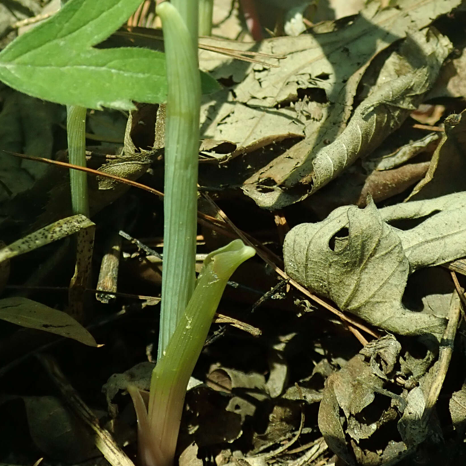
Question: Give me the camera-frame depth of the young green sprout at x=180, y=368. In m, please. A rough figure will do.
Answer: roughly 0.25 meters

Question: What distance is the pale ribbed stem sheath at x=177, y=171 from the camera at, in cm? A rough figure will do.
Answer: roughly 24 centimeters

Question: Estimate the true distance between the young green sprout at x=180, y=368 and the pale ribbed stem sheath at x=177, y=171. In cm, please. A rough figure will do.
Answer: roughly 6 centimeters

